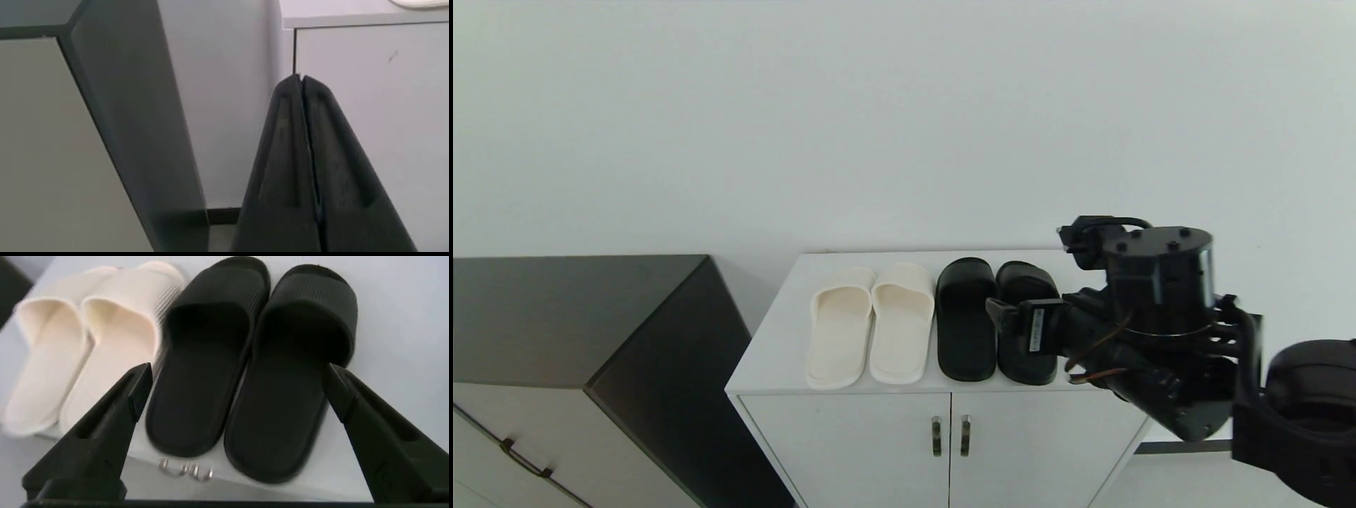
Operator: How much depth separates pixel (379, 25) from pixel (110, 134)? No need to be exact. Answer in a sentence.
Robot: Depth-wise, pixel (110, 134) exceeds pixel (379, 25) by 88 millimetres.
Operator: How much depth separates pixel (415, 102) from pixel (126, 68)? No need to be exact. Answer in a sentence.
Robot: Depth-wise, pixel (126, 68) exceeds pixel (415, 102) by 76 millimetres.
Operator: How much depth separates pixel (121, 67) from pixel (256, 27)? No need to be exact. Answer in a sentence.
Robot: Depth-wise, pixel (256, 27) exceeds pixel (121, 67) by 178 millimetres.
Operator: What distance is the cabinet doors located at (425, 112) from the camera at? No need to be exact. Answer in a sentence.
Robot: The cabinet doors located at (425, 112) sits 381 millimetres from the camera.
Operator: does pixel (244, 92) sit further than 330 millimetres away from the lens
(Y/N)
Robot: Y.
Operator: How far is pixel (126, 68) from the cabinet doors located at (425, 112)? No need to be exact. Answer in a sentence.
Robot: Pixel (126, 68) and the cabinet doors located at (425, 112) sit about 327 millimetres from each other.
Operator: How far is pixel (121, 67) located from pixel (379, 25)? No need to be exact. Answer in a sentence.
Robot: The real-world distance between pixel (121, 67) and pixel (379, 25) is approximately 269 millimetres.
